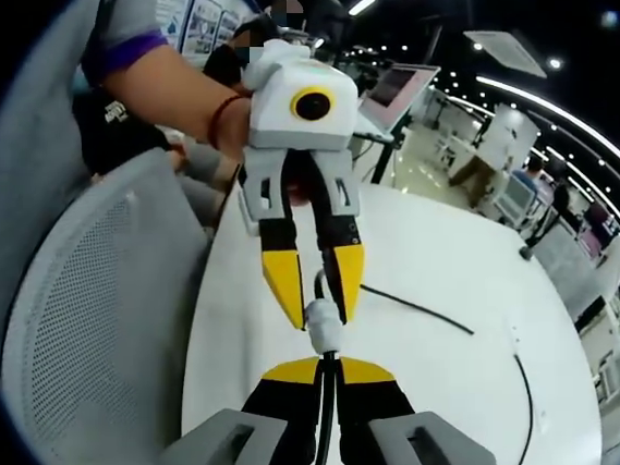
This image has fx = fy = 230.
(1) Quick check: how far is the surface at <310, 255> from the surface at <234, 257>?
Options: 254 mm | 83 mm | 175 mm | 120 mm
Solution: 120 mm
(2) The surface at <360, 51> or the surface at <192, 290>, farther from camera?
Options: the surface at <192, 290> | the surface at <360, 51>
Solution: the surface at <360, 51>
(3) The surface at <223, 420> — depth?
Options: 46 mm | 11 mm | 23 mm
Solution: 46 mm
(4) In this picture, how far from the camera is the surface at <310, 255>?
Options: 747 mm | 188 mm | 1491 mm | 375 mm
Solution: 375 mm
